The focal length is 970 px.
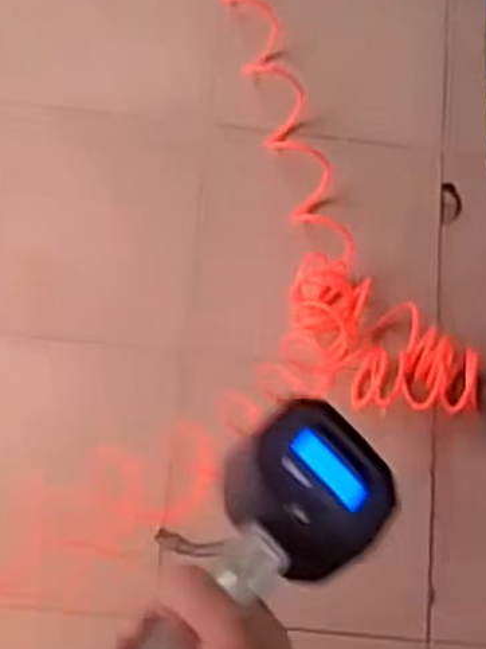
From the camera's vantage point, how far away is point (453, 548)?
4.609ft

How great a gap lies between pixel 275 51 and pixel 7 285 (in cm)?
58.6

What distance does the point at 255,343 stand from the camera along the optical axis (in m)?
1.477

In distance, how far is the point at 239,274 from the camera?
149.2 cm

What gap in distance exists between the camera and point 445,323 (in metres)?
1.486

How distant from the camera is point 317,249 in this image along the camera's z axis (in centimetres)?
149.8

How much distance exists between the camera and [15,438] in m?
1.471

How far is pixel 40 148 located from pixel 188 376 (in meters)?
0.440

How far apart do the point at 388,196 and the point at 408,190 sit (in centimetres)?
3.5

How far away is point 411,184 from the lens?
161.3 centimetres

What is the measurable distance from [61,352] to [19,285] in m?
0.121

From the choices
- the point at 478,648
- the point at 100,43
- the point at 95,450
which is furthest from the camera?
the point at 100,43

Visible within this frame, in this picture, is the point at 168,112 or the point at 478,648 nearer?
the point at 478,648

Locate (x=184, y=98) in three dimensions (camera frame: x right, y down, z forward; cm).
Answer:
(-9.5, -37.0, 159.7)

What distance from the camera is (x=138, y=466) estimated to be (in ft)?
4.817

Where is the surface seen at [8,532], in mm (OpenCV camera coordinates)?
(-347, 309, 1438)

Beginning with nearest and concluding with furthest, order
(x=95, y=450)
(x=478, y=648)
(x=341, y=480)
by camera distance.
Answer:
(x=341, y=480), (x=478, y=648), (x=95, y=450)

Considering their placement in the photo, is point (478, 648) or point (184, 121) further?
point (184, 121)

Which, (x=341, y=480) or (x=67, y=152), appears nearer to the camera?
(x=341, y=480)

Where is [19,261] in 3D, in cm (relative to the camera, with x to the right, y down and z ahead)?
(-34.4, -9.7, 150.4)

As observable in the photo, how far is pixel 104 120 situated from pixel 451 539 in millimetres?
857

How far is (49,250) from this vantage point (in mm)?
1506

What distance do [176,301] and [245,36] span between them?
1.545ft
